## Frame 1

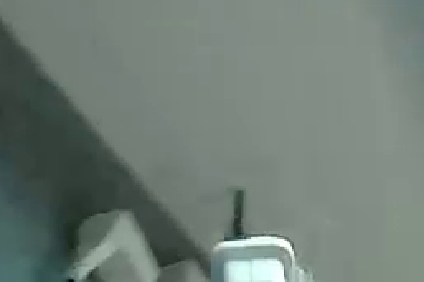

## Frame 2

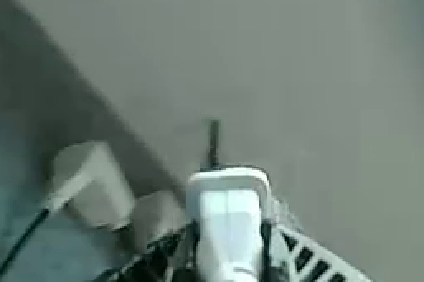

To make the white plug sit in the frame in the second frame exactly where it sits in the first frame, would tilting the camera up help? yes
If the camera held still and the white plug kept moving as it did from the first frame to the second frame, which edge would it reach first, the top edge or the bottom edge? the top edge
